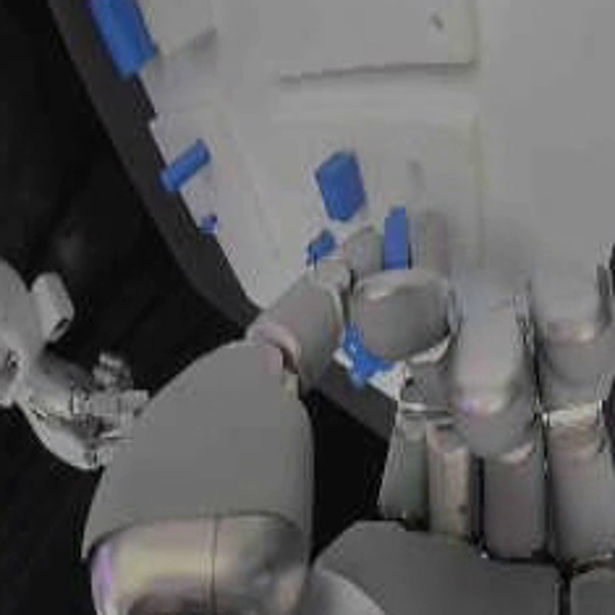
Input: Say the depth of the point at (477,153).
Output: approx. 11.2 centimeters
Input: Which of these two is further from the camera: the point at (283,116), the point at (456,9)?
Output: the point at (283,116)
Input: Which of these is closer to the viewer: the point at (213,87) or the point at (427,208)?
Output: the point at (427,208)
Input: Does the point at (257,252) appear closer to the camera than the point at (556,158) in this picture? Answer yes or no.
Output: no
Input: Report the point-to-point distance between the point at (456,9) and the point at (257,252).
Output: approx. 27.8 centimeters
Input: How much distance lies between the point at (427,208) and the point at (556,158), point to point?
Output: approx. 5.6 centimeters
